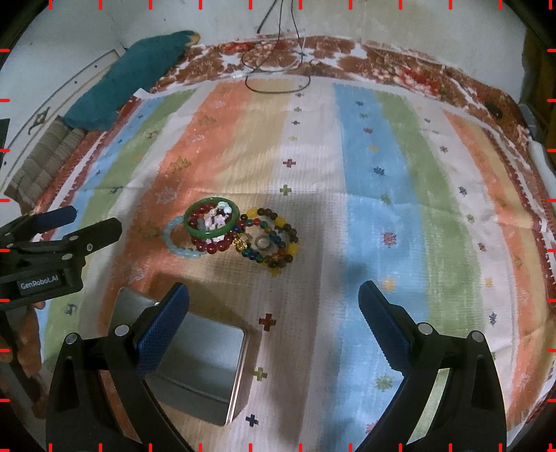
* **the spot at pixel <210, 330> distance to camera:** 15.6 cm
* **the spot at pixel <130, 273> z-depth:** 23.4 cm
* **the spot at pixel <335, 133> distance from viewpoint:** 34.7 cm
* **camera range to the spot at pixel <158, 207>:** 29.2 cm
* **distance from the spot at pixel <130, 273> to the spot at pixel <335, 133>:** 39.7 cm
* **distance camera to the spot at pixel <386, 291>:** 21.3 cm
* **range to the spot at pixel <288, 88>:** 44.4 cm
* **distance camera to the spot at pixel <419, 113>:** 39.7 cm
